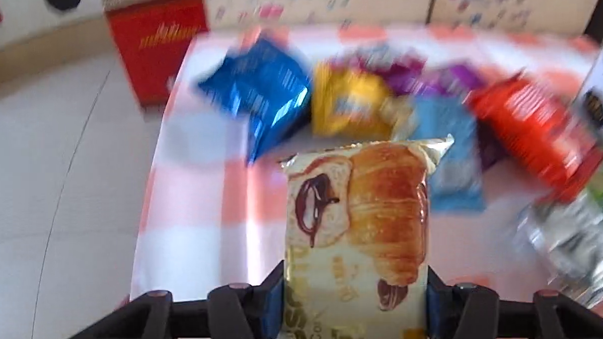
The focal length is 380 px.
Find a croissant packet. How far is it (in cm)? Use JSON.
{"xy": [357, 204], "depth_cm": 12.6}
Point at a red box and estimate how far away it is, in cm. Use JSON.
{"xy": [156, 11], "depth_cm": 50.6}
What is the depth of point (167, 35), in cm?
54.6
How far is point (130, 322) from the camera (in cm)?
7.4
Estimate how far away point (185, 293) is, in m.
0.198
